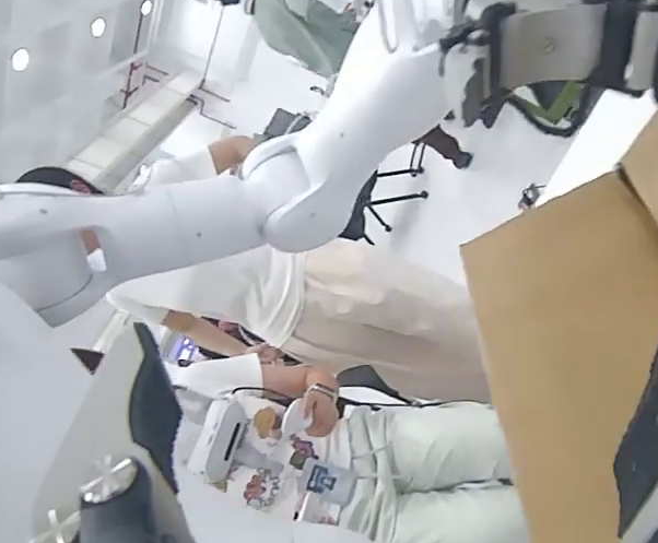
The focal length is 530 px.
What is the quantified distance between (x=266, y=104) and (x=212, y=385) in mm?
5411

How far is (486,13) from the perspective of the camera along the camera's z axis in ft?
0.84

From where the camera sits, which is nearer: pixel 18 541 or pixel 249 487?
pixel 18 541

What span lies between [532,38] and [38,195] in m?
0.47

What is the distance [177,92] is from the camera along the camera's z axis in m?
6.40

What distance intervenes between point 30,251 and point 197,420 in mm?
650

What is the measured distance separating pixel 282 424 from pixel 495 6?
996mm

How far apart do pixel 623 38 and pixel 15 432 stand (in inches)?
16.39

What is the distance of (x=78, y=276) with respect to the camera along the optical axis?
0.55 m

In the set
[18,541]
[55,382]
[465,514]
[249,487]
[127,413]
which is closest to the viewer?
[127,413]

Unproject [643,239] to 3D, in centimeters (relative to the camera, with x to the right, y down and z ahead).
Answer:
(17.6, -1.8, 27.5)

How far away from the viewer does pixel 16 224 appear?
0.50 meters

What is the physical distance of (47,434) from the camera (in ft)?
1.18

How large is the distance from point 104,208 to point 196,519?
31.6cm

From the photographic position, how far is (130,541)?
0.07 meters

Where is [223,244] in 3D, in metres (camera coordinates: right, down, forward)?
(-0.115, -0.026, 0.587)

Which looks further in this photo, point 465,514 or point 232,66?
point 232,66

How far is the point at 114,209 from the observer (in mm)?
561

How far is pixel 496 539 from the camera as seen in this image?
0.82 metres

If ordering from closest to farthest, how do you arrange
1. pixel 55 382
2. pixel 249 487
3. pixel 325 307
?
pixel 55 382
pixel 249 487
pixel 325 307

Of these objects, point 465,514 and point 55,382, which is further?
point 465,514

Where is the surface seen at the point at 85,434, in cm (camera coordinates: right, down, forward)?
(-4.2, 2.8, 9.6)

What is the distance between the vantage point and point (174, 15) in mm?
6318
